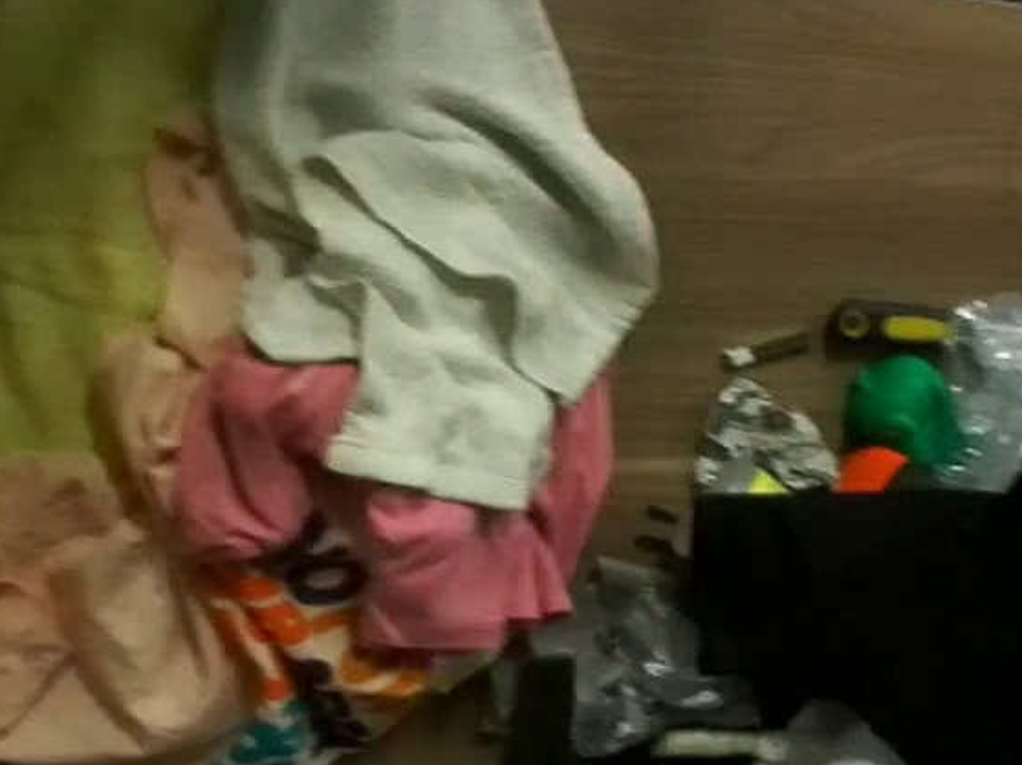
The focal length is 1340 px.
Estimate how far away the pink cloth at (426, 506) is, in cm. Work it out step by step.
Real size ≈ 22.9 cm
Opposite edges: (177, 488), (593, 519)
Apparent size = √((593 - 177)² + (519 - 488)²) = 417 px
Distance = focal length · real size / apparent size = 1340 · 22.9 / 417 = 73.6 cm
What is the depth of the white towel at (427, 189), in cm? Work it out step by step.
Real size ≈ 20.2 cm
Opposite edges: (251, 214), (618, 163)
Apparent size = √((618 - 251)² + (214 - 163)²) = 371 px
Distance = focal length · real size / apparent size = 1340 · 20.2 / 371 = 73.0 cm
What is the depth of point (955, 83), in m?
0.850
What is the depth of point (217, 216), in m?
0.672
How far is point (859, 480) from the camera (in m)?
0.821
